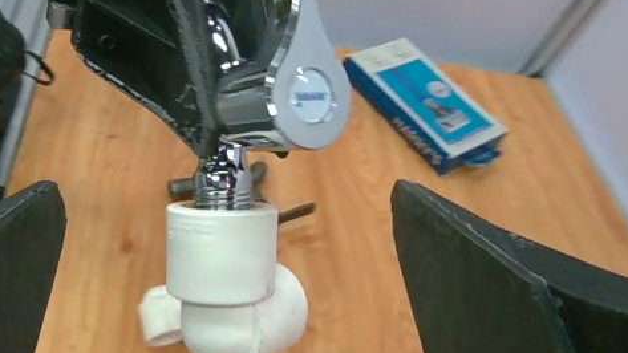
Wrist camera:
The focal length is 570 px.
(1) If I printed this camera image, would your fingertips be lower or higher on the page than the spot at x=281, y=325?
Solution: higher
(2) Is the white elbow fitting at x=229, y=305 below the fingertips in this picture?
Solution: yes
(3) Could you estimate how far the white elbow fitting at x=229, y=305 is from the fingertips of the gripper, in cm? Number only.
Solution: 4.4
